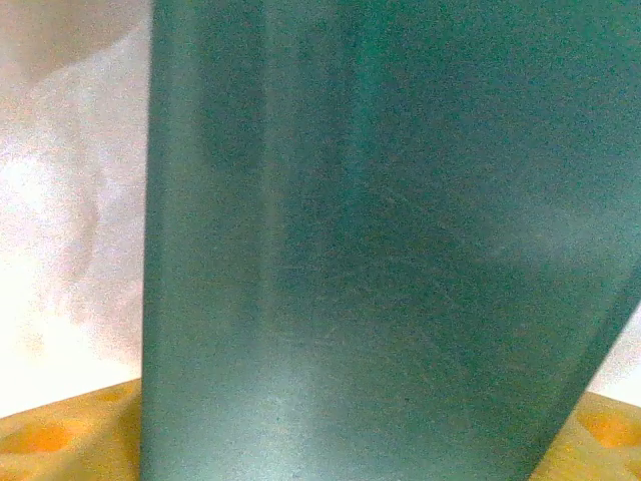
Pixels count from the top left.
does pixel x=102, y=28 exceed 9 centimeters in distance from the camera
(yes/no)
No

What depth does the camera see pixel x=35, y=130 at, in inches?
It's about 3.0 inches away.

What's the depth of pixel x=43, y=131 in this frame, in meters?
I'd say 0.076 meters.

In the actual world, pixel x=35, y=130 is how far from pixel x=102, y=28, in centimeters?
About 2.5 centimeters apart.

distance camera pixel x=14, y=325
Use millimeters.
Its depth is about 95 millimeters.

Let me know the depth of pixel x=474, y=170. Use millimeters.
That's 50 millimeters.

